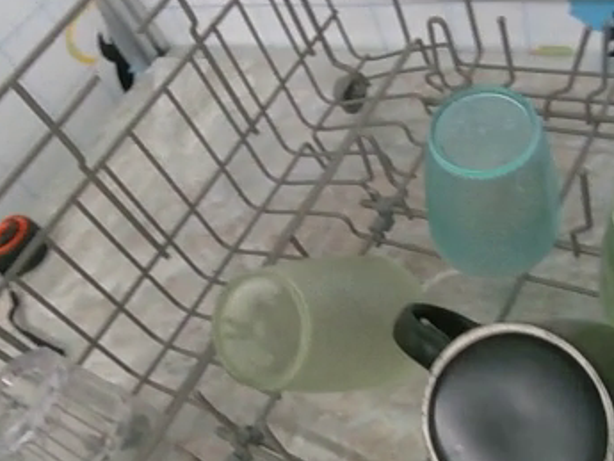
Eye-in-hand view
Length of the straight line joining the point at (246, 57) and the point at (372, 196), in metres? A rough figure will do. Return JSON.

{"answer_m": 0.33}

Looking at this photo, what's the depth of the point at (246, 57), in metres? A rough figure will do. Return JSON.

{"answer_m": 0.77}

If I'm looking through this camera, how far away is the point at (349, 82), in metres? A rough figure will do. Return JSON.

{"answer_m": 0.59}

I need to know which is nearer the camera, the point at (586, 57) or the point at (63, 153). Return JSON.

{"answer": "point at (586, 57)"}

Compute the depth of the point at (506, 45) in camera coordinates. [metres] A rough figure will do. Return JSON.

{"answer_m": 0.56}

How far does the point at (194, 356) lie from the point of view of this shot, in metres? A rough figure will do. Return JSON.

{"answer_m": 0.49}

